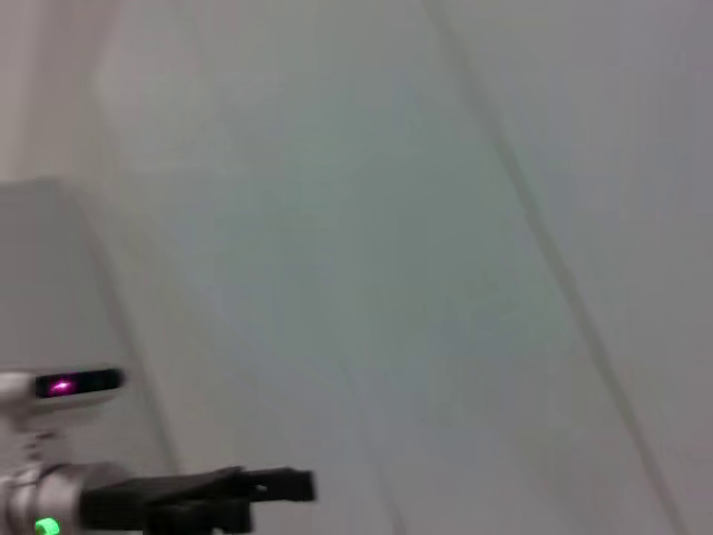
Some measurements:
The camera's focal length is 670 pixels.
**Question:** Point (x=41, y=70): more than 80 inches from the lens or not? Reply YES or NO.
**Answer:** NO

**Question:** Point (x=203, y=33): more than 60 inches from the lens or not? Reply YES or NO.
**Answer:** NO

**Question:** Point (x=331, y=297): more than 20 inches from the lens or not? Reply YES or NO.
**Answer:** YES

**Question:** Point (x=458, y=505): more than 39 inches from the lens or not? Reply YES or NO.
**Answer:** NO

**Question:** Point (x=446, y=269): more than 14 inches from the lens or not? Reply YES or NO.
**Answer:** YES

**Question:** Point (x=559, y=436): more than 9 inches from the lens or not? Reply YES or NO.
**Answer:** YES

